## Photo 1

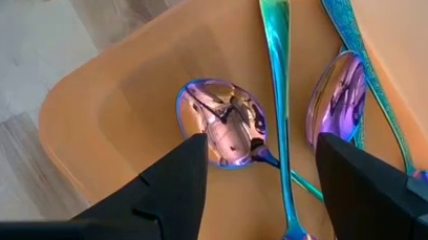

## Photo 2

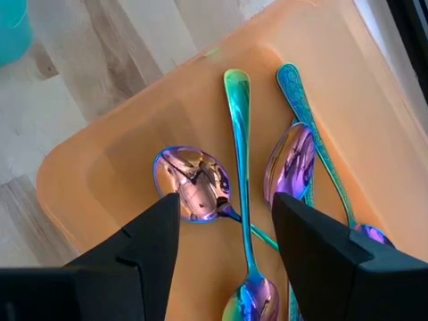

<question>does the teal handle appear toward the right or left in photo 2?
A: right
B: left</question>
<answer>A</answer>
